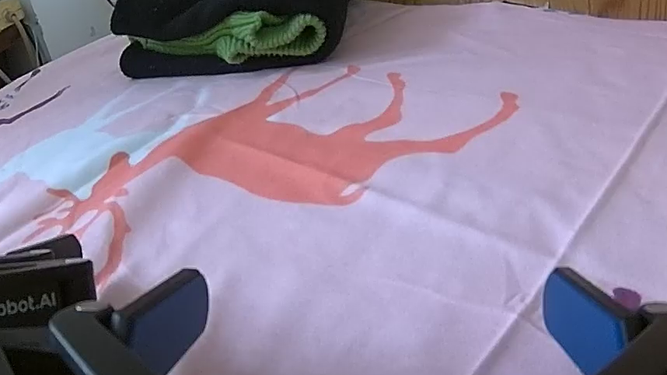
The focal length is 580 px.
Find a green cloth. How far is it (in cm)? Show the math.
Position in the image: (245, 33)
Opposite edges: (227, 16), (232, 63)
Span in pixels = √((232 − 227)² + (63 − 16)²) = 47 px
Physical span ≈ 3.0 cm
Distance = focal length × physical span ÷ span in pixels = 580 × 3.0 ÷ 47 = 37.0 cm
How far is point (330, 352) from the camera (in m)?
0.155
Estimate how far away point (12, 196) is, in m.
0.269
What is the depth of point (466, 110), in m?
0.271
